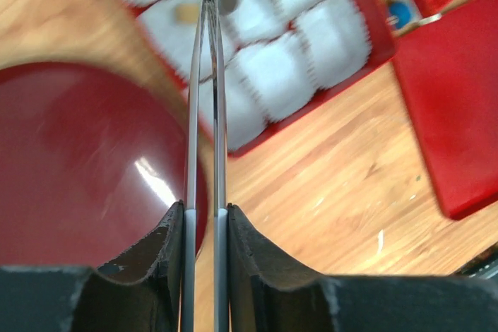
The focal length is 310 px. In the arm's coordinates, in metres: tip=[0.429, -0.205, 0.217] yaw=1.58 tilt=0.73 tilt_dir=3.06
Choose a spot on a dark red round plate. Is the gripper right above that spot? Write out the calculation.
Dark red round plate: at (63, 141)
Where the gripper would land: (191, 157)
Offset right in the image ≈ -0.139 m
Offset up in the image ≈ 0.017 m
Image right, in the arm's axes = (cos(yaw), sin(yaw)) = (cos(1.58), sin(1.58)) = (-0.009, 1.000)
Image up, in the arm's axes = (-sin(yaw), cos(yaw)) = (-1.000, -0.009)
Move = offset right × image right + offset up × image up = -0.139 × (-0.009, 1.000) + 0.017 × (-1.000, -0.009) = (-0.016, -0.139) m
New position = tip + move = (0.429, -0.205) + (-0.016, -0.139) = (0.413, -0.344) m
Distance to move = √((-0.016)² + (-0.139)²) = 0.140 m
Lined up (within 0.02 m)? 0.140 ≥ 0.02, so no
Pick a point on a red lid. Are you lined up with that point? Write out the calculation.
Red lid: at (448, 61)
Where the gripper would land: (191, 157)
Offset right in the image ≈ 0.300 m
Offset up in the image ≈ 0.115 m
Image right, in the arm's axes = (cos(yaw), sin(yaw)) = (cos(1.58), sin(1.58)) = (-0.009, 1.000)
Image up, in the arm's axes = (-sin(yaw), cos(yaw)) = (-1.000, -0.009)
Move = offset right × image right + offset up × image up = 0.300 × (-0.009, 1.000) + 0.115 × (-1.000, -0.009) = (-0.118, 0.299) m
New position = tip + move = (0.429, -0.205) + (-0.118, 0.299) = (0.311, 0.094) m
Distance to move = √((-0.118)² + 0.299²) = 0.321 m
Lined up (within 0.02 m)? 0.321 ≥ 0.02, so no
